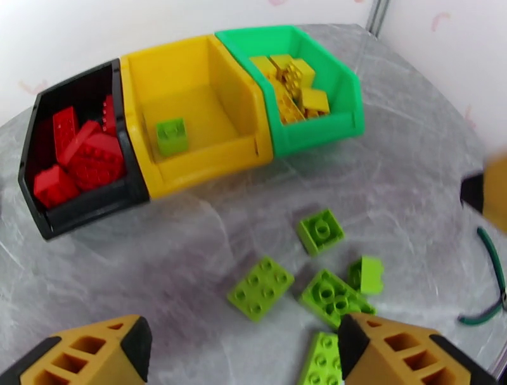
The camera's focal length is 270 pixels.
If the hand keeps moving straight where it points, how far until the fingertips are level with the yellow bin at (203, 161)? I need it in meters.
0.162 meters
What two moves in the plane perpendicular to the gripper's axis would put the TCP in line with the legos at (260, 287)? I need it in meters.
0.010 meters right / 0.070 meters down
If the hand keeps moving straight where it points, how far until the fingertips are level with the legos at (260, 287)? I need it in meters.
0.088 meters
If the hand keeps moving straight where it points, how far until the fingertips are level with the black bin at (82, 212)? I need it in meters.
0.120 meters
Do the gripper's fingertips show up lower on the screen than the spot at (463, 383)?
no
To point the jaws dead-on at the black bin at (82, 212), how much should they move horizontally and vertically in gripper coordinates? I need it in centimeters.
14.8 centimeters left / 2.1 centimeters down
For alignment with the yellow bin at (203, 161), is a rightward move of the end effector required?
no
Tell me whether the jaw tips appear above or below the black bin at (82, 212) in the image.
below
